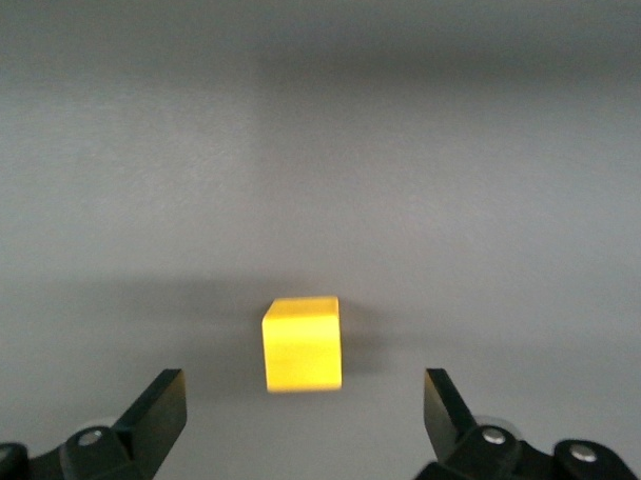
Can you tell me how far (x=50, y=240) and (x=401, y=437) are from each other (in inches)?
12.31

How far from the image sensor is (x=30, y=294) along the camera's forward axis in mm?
316

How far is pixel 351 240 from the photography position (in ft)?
1.003

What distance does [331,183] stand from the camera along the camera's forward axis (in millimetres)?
302

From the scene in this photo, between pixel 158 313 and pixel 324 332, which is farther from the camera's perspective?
pixel 158 313

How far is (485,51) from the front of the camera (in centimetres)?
29.1

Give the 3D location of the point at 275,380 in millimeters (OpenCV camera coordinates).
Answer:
(-28, 89, 259)

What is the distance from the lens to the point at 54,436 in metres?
0.327

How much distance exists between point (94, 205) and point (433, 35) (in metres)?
0.281

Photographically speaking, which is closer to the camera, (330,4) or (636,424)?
(330,4)

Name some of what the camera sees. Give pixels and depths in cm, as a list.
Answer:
- block (302, 344): 25.7 cm

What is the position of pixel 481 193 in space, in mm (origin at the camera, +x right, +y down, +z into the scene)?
(119, -35, 300)

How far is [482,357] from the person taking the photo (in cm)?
31.1

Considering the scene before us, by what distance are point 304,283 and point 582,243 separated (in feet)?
0.691

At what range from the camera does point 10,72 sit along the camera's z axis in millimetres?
301

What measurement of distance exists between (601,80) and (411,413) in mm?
285

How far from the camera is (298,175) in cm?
30.2
